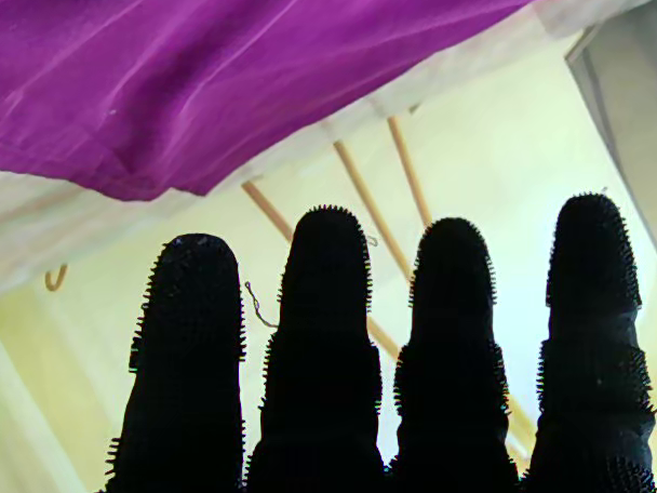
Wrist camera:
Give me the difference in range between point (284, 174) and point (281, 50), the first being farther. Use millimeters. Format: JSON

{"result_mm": 303}

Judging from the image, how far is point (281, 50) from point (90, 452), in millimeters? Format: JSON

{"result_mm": 377}

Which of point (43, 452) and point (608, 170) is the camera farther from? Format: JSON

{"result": "point (608, 170)"}

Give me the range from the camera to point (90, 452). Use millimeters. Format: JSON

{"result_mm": 514}

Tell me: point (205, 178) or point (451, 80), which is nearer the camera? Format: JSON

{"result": "point (205, 178)"}

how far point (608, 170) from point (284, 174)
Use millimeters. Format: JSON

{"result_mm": 384}

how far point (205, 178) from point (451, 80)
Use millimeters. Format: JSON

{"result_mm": 247}

